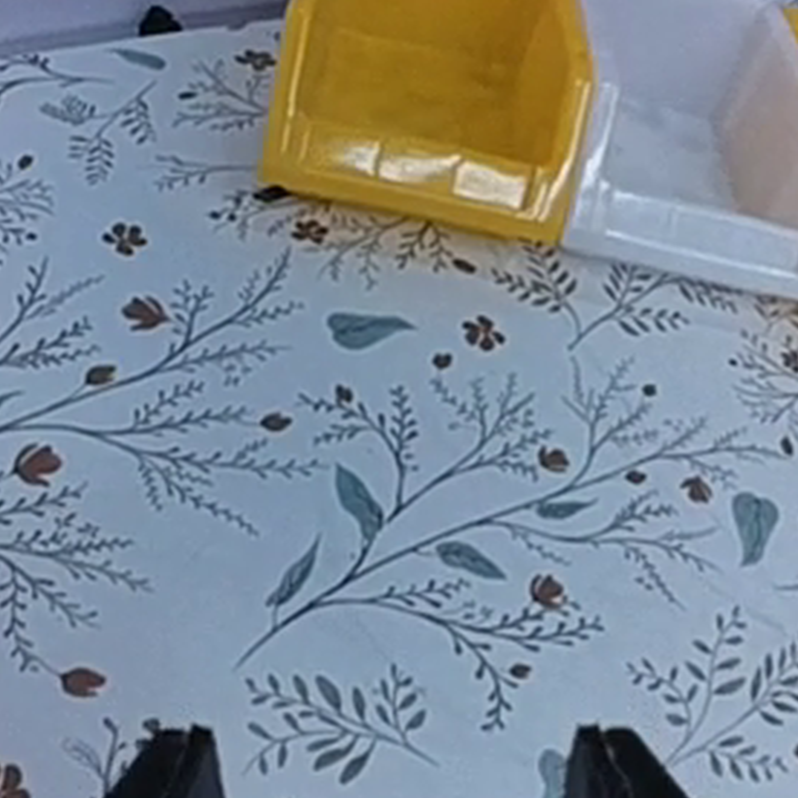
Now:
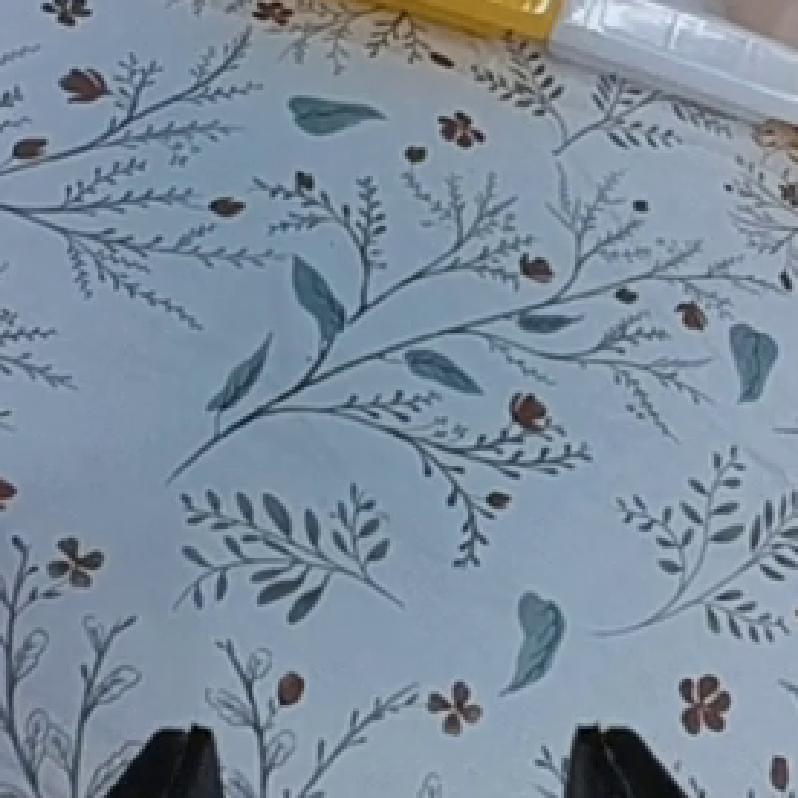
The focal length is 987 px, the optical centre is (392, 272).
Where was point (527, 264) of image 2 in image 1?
[545, 456]
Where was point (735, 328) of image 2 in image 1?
[738, 497]
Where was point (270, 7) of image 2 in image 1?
[307, 226]
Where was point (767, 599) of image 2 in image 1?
[767, 743]
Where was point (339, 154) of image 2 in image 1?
[374, 366]
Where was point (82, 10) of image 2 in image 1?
[138, 239]
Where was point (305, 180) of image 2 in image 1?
[344, 393]
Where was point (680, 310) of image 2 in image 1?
[686, 486]
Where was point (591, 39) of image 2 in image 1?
[597, 239]
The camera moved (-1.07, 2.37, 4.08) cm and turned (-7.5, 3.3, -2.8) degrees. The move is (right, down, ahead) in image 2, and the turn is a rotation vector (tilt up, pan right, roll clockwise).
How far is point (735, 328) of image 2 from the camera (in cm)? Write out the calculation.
Match in image 1: (738, 497)
Lens distortion: too large to triangulate
Depth by eye ~ 31.6 cm
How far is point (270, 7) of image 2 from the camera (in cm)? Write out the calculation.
Match in image 1: (307, 226)
Lens distortion: too large to triangulate
Depth by eye ~ 34.8 cm
